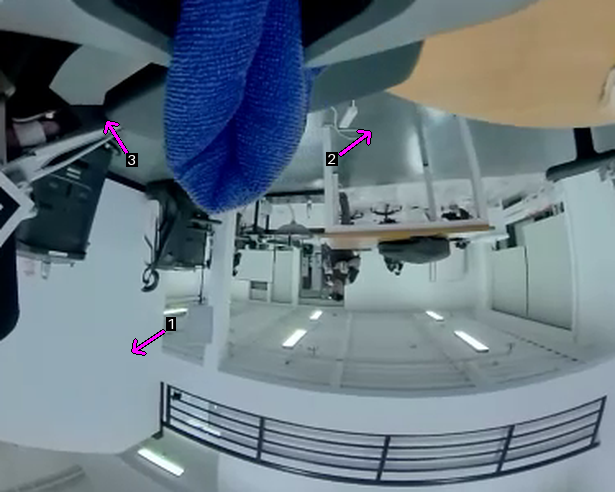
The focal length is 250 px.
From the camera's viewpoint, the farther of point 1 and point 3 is point 1.
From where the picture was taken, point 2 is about 1.66 meters away.
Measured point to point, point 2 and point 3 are 1.78 meters apart.
